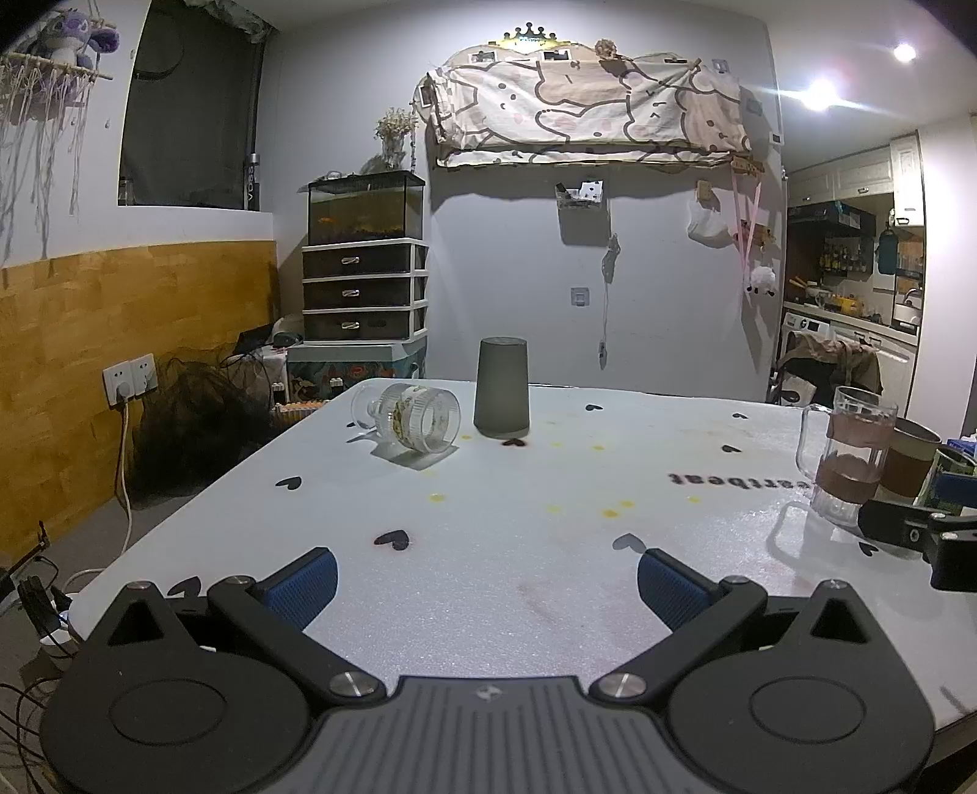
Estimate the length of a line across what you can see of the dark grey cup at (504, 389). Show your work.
Physical size ≈ 6.9 cm
Endpoints: (475, 389), (528, 389)
Size in pixels = 528 − 475 = 53 px
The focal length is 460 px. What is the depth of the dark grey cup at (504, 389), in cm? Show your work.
Depth = focal length × physical size / size in pixels = 460 × 6.9 / 53 = 59.9 cm
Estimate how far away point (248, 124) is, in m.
1.134
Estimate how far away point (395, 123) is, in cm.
106.2
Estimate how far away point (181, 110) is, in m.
0.813
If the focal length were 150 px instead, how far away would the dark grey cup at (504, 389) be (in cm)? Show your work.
Depth = focal length × physical size / size in pixels = 150 × 6.9 / 53 = 19.5 cm
